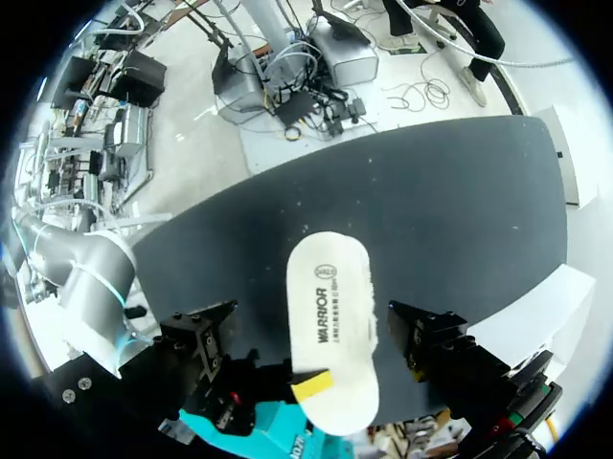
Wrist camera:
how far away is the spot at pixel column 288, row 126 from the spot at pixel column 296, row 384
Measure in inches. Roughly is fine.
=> 40 inches
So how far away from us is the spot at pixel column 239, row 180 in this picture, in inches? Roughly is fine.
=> 42 inches
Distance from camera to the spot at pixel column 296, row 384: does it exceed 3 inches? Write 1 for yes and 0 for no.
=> 1
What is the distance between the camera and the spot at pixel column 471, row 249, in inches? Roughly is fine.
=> 10 inches
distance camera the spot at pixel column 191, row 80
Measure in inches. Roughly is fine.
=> 42 inches
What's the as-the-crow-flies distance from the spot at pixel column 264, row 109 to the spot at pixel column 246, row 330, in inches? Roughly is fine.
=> 37 inches
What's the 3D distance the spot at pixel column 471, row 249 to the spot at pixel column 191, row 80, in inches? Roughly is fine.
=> 78 inches
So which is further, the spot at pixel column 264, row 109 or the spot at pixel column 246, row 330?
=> the spot at pixel column 264, row 109
